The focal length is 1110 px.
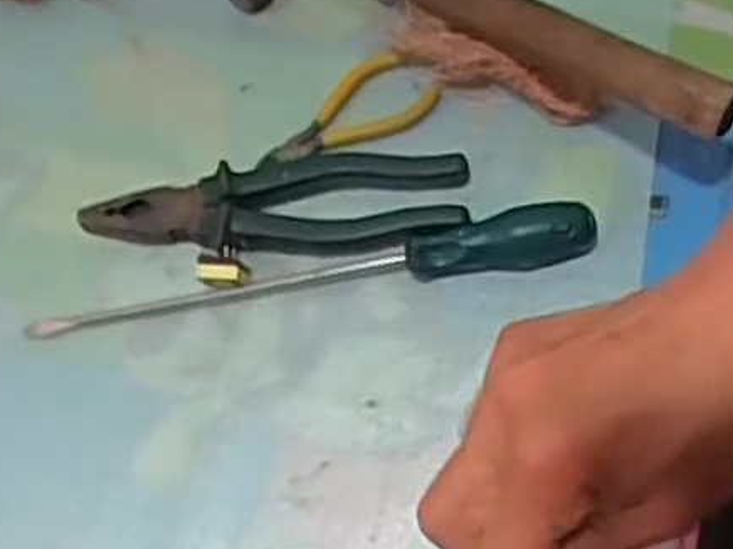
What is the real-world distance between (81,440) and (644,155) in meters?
0.32

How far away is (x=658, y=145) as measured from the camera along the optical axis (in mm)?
572

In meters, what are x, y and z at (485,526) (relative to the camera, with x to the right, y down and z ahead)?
(0.035, 0.075, 0.326)

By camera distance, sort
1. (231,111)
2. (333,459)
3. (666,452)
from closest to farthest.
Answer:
1. (666,452)
2. (333,459)
3. (231,111)

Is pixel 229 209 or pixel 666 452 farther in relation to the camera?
pixel 229 209

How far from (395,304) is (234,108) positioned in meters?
0.15

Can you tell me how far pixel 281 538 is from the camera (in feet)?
1.70

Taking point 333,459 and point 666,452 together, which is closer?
point 666,452

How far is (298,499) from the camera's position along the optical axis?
0.53m

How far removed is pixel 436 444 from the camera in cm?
53.3

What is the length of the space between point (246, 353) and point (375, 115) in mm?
148

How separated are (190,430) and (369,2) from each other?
0.25 meters

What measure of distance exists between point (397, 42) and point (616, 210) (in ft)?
0.49

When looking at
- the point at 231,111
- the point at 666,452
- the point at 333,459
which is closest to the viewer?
the point at 666,452

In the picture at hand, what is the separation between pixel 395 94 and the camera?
60.6 centimetres

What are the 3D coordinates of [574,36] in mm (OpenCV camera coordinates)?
(102, -117, 544)

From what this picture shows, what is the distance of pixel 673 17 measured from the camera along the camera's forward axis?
24.51 inches

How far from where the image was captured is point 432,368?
0.54m

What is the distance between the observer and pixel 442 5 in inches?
22.94

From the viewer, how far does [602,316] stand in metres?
0.33

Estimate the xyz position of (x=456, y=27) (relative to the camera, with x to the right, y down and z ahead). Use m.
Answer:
(0.047, -0.127, 0.579)

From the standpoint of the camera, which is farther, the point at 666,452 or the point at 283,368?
the point at 283,368

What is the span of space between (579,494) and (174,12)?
0.43 meters
